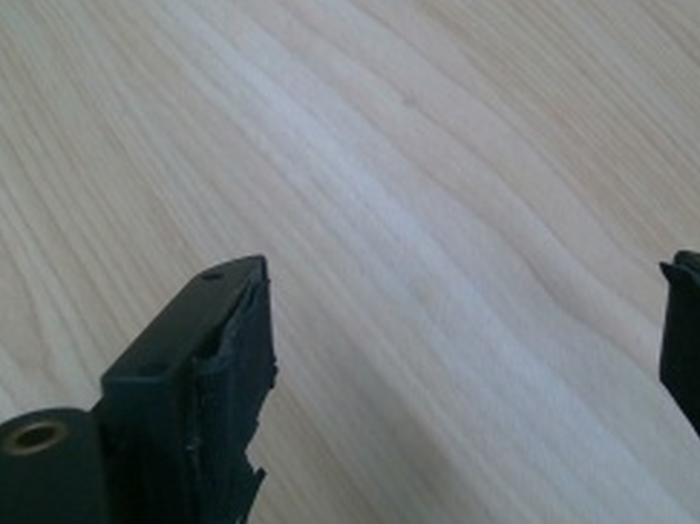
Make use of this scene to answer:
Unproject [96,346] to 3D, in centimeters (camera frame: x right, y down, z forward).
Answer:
(-5.5, 1.9, 14.4)

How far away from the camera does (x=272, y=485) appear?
0.139m

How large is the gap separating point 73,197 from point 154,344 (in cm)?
9.6

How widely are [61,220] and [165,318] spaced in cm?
8.7

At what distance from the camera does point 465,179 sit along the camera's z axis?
0.172m

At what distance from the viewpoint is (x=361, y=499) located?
0.140m

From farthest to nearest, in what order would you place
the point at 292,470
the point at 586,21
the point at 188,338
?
the point at 586,21
the point at 292,470
the point at 188,338

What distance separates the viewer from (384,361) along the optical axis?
5.96 inches

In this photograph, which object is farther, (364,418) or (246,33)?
(246,33)

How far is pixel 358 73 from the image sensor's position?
0.179 meters

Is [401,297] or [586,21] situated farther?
[586,21]

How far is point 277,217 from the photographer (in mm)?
160

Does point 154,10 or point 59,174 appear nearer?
point 59,174

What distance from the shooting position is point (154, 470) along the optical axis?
0.223 ft

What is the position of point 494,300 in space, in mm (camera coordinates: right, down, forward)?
(38, 10, 160)

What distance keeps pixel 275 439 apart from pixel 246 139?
0.249 ft

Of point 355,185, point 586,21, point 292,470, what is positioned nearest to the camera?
point 292,470

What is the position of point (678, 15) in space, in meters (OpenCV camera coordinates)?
(0.116, -0.087, 0.207)

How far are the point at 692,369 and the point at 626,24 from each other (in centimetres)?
15.8

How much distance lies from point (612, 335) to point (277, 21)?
0.128 metres

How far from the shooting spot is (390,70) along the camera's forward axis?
181 mm

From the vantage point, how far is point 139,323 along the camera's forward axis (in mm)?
147
